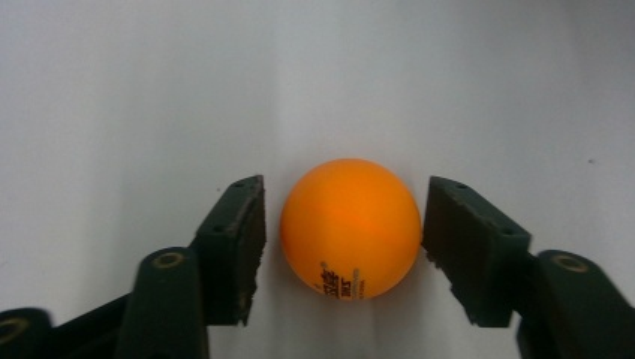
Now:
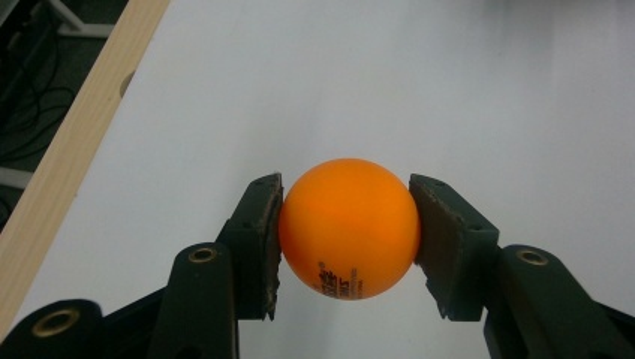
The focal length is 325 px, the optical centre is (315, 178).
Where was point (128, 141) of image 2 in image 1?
out of view
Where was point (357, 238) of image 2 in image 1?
moved
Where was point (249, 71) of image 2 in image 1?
out of view
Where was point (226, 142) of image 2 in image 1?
out of view
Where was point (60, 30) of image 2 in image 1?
out of view
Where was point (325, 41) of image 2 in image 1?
[154, 167]
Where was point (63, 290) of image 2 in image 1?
out of view
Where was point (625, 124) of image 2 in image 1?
out of view
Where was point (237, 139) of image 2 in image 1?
out of view
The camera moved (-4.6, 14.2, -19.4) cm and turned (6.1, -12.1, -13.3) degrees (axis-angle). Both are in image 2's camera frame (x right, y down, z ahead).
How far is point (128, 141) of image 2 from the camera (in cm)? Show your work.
Match in image 1: out of view, so can't triangulate
Estimated depth ≈ 34.5 cm
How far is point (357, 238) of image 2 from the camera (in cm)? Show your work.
Match in image 1: it moved, so can't triangulate
Estimated depth ≈ 7.2 cm
